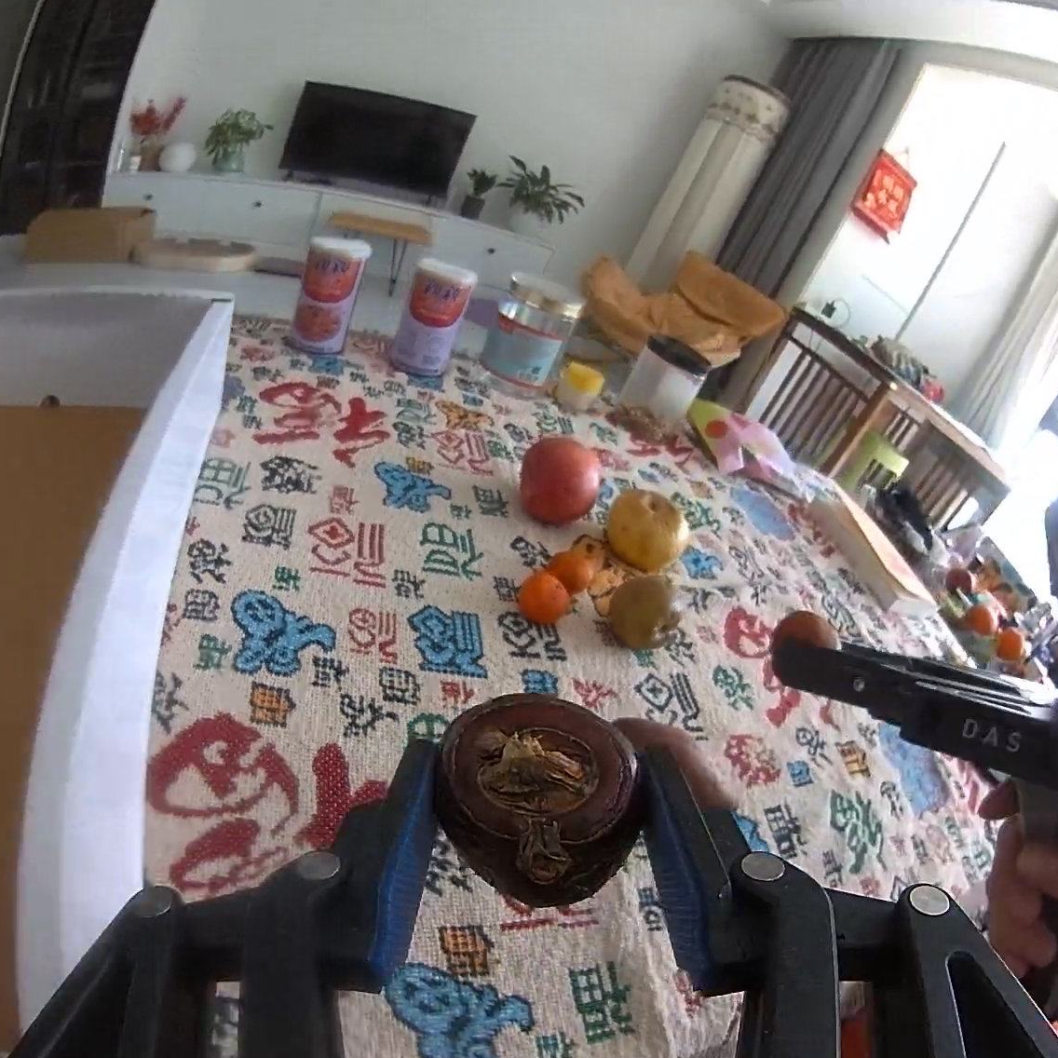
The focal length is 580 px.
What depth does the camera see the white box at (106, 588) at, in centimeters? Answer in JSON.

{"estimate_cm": 15.6}

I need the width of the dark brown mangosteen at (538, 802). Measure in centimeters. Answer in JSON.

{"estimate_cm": 4.3}

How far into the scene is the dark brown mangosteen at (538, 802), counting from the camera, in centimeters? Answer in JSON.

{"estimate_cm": 10.4}

